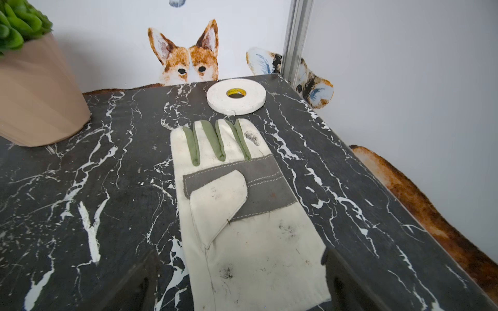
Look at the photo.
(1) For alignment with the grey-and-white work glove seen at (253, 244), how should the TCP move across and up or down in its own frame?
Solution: 1.1 centimeters right / 6.4 centimeters down.
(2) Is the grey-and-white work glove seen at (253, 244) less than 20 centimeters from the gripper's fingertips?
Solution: Yep.
